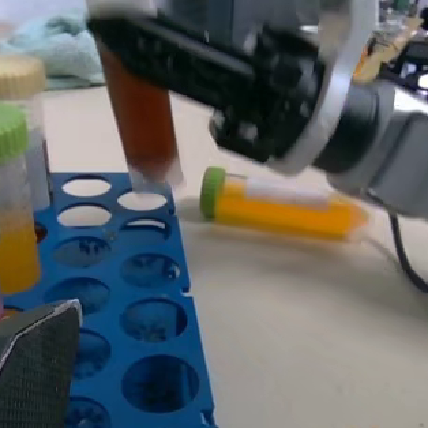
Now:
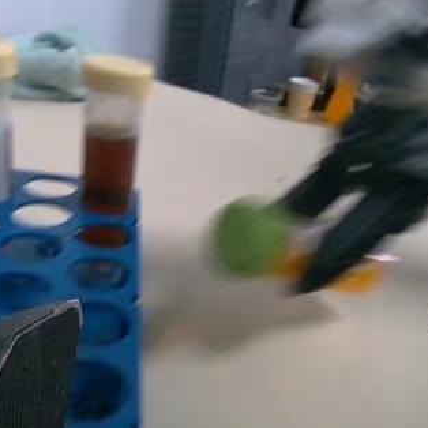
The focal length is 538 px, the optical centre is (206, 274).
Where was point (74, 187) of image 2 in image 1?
[110, 184]
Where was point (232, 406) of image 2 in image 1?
[286, 378]
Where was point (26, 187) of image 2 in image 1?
[65, 188]
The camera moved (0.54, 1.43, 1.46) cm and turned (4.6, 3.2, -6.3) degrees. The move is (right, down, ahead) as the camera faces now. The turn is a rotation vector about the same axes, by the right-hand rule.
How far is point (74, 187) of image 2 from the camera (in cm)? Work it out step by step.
Same point in image 1: (110, 184)
Lens distortion: small
Without the rotation = (110, 184) rotated by (-4.6, -3.2, 6.3) degrees = (88, 215)
Disparity in y = 215 − 187 = 28 px
Pixels from centre = 215 − 274 = -59 px
Depth = (focal length × move down − pixels from centre × move ahead) ÷ disparity = (538 × 1.43 − (-59) × 1.46) ÷ 28 = (769.34 − (-86.14)) ÷ 28 = 855.48 ÷ 28 = 30.6 cm
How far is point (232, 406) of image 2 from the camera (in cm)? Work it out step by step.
Same point in image 1: (286, 378)
Lens distortion: small
Without the rotation = (286, 378) rotated by (-4.6, -3.2, 6.3) degrees = (242, 429)
Disparity in y = 429 − 406 = 23 px
Pixels from centre = 429 − 274 = 155 px
Depth = (focal length × move down − pixels from centre × move ahead) ÷ disparity = (538 × 1.43 − 155 × 1.46) ÷ 23 = (769.34 − 226.3) ÷ 23 = 543.04 ÷ 23 = 23.6 cm
